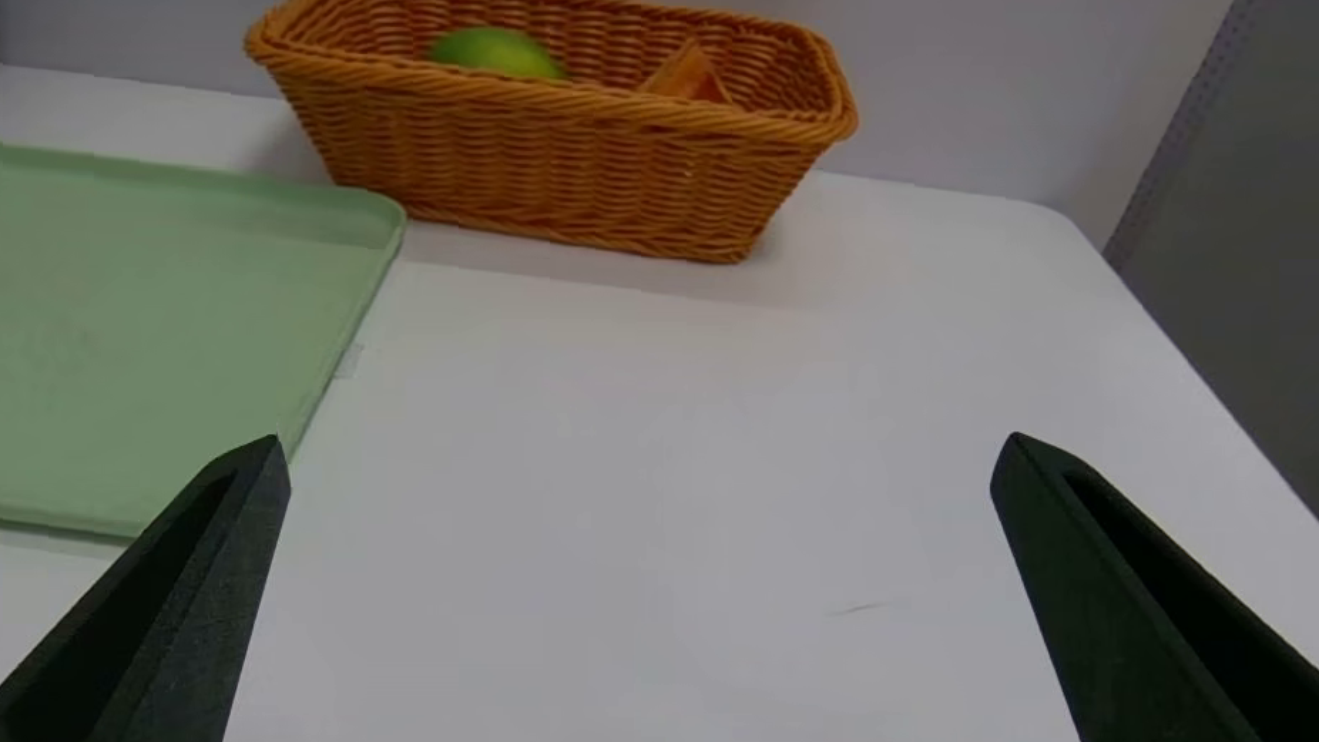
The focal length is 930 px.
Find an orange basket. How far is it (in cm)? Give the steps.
Pixel: (584, 161)
Edges: (277, 83), (823, 150)
Span in pixels = √((823 - 277)² + (150 - 83)²) = 550 px
Real span ≈ 25.6 cm
Depth = focal length × real span / span in pixels = 930 × 25.6 / 550 = 43.3 cm
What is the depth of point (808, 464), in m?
0.361
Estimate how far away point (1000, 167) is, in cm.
60.6
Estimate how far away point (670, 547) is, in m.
0.316
